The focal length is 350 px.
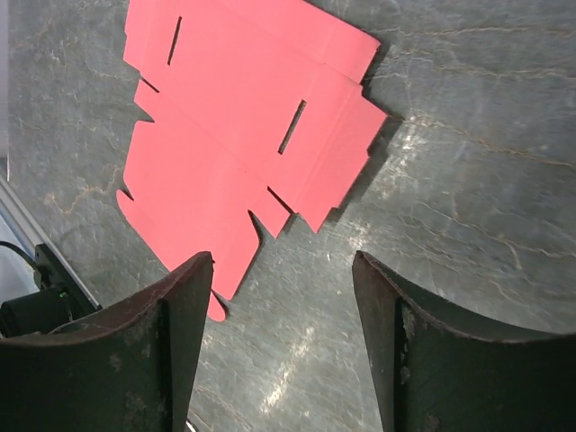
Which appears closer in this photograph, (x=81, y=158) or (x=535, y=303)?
(x=535, y=303)

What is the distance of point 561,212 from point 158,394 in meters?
0.158

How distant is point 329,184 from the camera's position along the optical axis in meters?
0.190

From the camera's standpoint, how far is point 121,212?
0.341m

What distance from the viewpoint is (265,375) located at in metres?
0.256

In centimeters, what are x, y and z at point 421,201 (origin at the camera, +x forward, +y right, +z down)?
(17.0, 6.6, -0.7)

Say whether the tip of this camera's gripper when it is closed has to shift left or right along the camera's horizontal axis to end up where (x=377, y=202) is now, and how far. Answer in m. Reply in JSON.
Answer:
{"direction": "right", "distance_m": 0.050}

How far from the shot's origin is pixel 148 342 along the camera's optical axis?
3.20 inches

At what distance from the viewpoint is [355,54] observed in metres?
0.175

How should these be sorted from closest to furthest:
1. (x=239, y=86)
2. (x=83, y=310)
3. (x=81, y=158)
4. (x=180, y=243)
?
1. (x=239, y=86)
2. (x=180, y=243)
3. (x=81, y=158)
4. (x=83, y=310)

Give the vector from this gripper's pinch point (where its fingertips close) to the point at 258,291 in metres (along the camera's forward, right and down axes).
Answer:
(0.097, -0.017, 0.034)

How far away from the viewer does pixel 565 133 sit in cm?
13.4

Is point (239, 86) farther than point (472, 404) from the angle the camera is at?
Yes

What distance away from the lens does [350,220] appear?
0.195 m

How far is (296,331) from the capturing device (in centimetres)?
23.2

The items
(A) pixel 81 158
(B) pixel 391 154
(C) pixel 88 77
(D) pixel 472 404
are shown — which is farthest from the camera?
(A) pixel 81 158

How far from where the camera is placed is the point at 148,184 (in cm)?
30.4

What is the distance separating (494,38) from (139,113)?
0.260 metres

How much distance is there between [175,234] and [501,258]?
0.234m

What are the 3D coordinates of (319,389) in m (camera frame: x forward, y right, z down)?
(0.228, 0.022, 0.112)

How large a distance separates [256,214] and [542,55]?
0.546 feet

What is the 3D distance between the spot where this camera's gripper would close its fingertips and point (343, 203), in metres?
0.063

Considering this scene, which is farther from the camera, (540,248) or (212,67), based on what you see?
(212,67)

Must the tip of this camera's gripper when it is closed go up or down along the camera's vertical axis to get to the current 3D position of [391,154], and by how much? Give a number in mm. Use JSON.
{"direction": "up", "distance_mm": 49}

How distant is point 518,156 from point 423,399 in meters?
0.115

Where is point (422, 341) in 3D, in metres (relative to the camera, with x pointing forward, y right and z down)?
(0.077, 0.030, 0.027)

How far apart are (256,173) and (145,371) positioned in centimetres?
16.4
